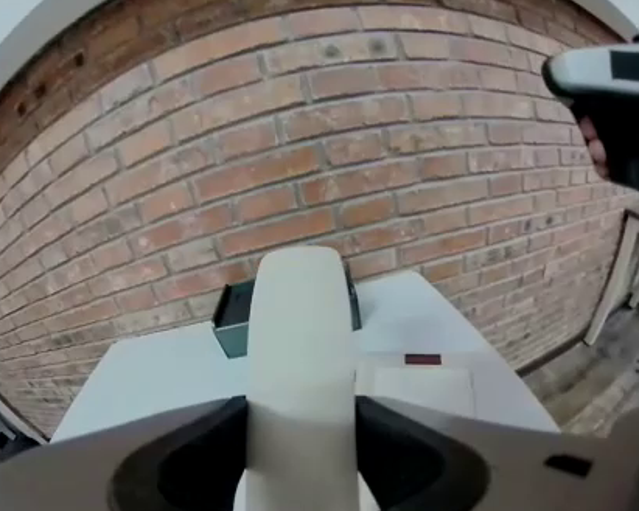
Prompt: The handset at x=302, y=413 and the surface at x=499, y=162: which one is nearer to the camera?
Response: It's the handset at x=302, y=413.

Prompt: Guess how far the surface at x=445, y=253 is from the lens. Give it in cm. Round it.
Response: I'd say 53 cm.

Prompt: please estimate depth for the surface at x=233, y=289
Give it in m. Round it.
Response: Depth: 0.47 m.

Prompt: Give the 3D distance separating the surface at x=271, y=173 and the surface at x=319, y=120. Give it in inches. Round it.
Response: My estimate is 5 in.

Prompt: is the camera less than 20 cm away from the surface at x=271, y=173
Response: no

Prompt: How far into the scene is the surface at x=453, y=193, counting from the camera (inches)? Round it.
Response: Depth: 19 in.

